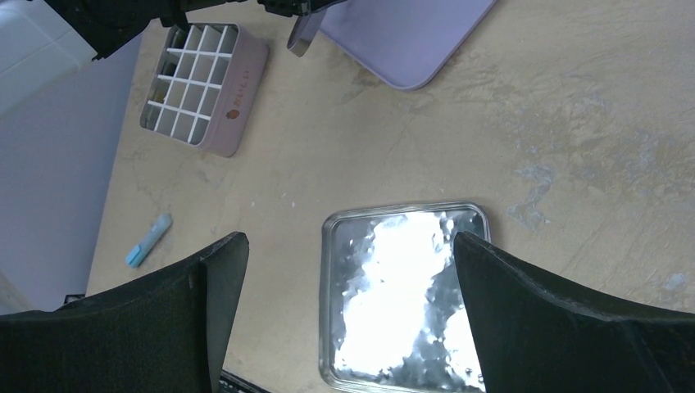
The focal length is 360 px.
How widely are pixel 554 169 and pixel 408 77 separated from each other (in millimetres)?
182

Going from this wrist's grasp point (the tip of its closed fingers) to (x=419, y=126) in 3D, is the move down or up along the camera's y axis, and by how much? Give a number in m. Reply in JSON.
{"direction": "up", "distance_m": 0.098}

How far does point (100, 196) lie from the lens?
72.9 cm

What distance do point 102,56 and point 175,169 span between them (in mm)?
345

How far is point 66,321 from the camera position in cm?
5.6

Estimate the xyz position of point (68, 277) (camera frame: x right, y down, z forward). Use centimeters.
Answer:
(-57.0, 15.1, 70.1)

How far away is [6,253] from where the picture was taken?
618 mm

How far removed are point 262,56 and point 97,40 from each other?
271 mm

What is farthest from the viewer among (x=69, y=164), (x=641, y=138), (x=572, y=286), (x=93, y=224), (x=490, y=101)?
(x=93, y=224)

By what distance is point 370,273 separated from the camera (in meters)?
0.383

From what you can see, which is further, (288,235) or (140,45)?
(140,45)

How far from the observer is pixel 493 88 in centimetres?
35.2

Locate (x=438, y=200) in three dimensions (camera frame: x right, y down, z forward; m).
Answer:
(0.085, -0.002, 0.363)

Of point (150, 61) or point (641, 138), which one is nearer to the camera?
point (641, 138)

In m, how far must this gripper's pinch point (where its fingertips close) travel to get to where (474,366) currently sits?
0.240

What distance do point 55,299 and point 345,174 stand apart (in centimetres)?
67.3

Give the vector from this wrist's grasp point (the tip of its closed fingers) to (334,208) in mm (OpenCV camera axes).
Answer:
(-22, -8, 276)

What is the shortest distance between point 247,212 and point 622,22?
0.460m

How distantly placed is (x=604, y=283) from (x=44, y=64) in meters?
0.459

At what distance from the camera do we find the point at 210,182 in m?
0.549

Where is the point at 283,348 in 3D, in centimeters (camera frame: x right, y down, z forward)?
(-8.7, 17.8, 43.1)

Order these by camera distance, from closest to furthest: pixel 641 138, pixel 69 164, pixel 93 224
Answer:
pixel 641 138
pixel 69 164
pixel 93 224

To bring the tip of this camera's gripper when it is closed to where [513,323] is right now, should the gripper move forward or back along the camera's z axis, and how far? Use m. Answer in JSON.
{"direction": "back", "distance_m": 0.055}

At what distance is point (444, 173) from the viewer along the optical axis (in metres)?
0.364

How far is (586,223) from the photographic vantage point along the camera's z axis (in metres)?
0.295

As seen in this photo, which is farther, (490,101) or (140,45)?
(140,45)

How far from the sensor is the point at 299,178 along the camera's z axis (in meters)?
0.459
